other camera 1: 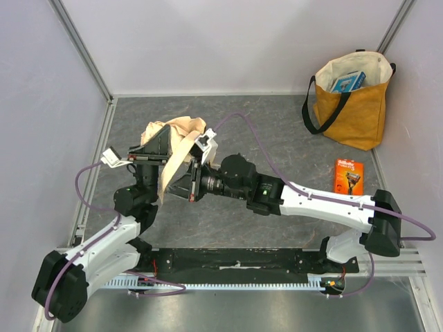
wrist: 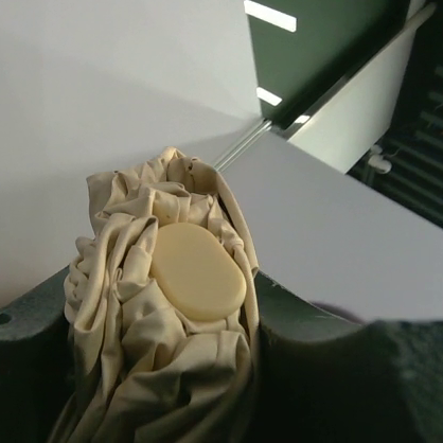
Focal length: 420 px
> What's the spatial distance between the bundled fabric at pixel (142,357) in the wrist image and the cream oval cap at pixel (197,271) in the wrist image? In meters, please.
0.021 metres
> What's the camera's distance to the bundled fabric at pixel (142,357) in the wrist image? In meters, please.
0.076 metres
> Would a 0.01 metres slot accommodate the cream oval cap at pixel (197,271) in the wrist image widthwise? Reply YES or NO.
NO
